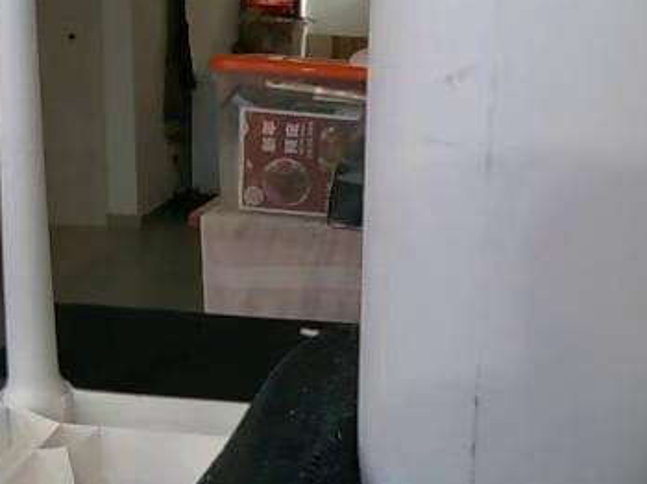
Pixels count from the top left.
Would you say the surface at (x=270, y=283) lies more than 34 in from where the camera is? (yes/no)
Yes
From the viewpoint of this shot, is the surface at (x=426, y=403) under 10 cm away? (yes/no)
Yes
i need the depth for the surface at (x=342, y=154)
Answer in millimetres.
1296 mm
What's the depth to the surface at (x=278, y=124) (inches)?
51.3 in
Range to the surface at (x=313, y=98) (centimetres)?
130.0 cm
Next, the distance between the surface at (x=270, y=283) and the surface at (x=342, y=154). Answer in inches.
10.7 in
